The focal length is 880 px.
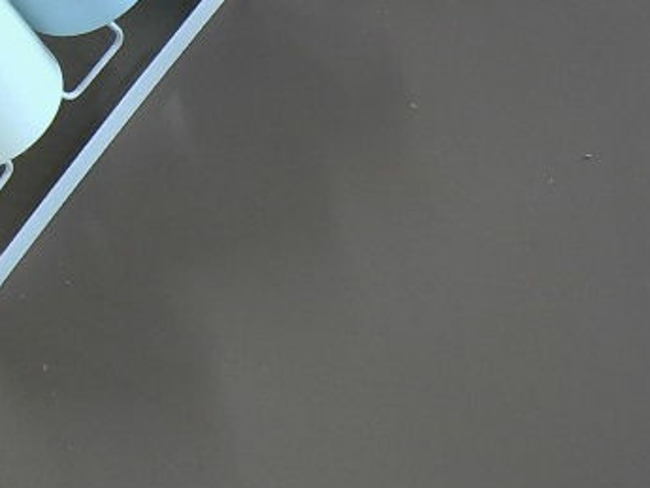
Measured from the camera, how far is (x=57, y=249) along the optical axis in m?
0.464

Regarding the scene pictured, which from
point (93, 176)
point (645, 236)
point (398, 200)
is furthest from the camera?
point (93, 176)

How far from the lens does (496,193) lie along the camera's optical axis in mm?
425

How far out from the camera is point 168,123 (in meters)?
0.467

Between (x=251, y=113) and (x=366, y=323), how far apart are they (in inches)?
4.87

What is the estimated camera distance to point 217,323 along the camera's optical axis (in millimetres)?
439

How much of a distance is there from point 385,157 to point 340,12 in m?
0.082

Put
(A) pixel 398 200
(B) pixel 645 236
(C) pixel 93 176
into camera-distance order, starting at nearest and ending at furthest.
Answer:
1. (B) pixel 645 236
2. (A) pixel 398 200
3. (C) pixel 93 176

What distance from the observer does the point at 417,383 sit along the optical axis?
16.25 inches

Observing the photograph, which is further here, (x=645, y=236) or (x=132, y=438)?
(x=132, y=438)

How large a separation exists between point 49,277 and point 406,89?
0.203 metres

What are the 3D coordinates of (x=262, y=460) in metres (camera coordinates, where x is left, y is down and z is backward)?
(0.029, 0.103, -0.420)

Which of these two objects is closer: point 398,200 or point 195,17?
point 398,200

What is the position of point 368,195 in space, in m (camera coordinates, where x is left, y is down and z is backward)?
(-0.022, -0.024, -0.438)

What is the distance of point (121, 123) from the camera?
1.544ft

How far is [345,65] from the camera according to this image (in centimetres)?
45.5

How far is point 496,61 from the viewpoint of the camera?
0.439 meters

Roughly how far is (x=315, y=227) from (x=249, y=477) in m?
0.125

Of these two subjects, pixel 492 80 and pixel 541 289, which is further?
pixel 492 80

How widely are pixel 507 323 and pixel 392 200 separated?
0.273 ft

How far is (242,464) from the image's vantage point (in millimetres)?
421

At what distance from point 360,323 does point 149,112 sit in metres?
0.157

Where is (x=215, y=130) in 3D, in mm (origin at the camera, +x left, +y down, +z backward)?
(55, -57, -461)
